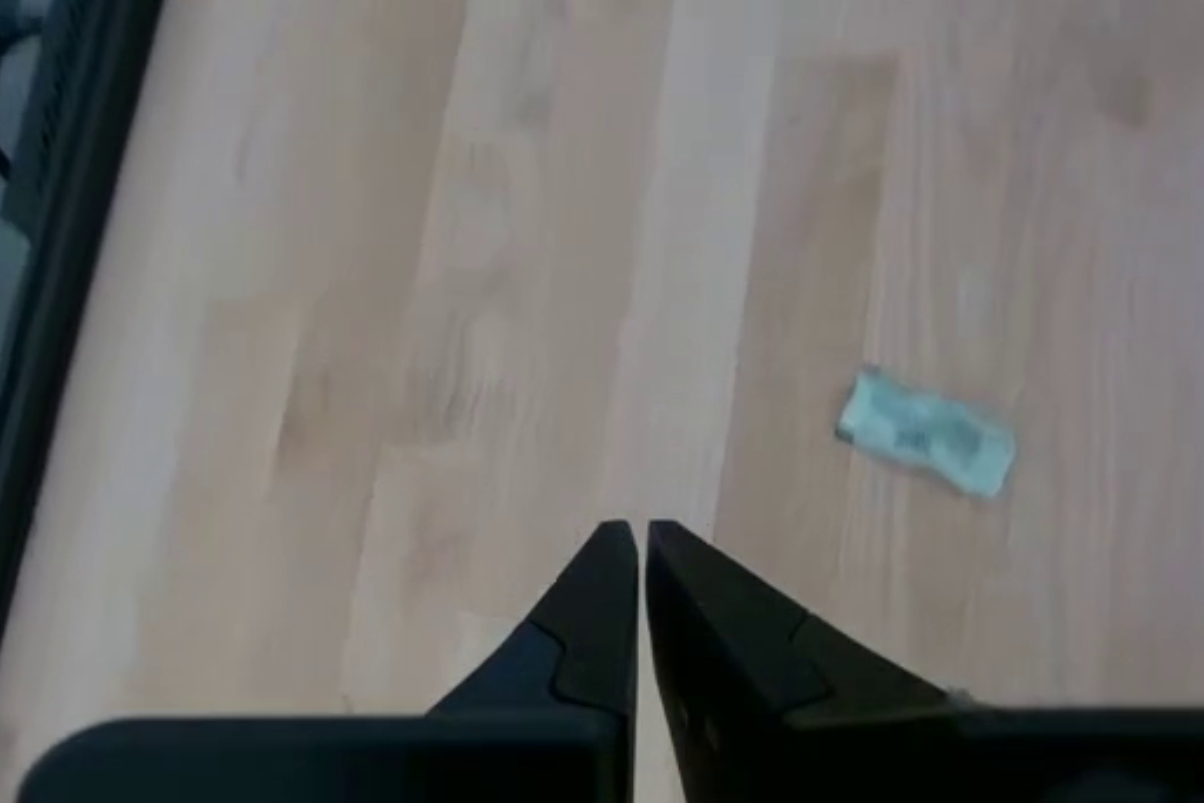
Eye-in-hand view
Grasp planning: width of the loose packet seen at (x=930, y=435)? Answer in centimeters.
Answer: Roughly 2.8 centimeters.
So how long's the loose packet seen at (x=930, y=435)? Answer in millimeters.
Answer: Probably 62 millimeters.
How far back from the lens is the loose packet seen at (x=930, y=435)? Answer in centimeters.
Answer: 28.1 centimeters or so.
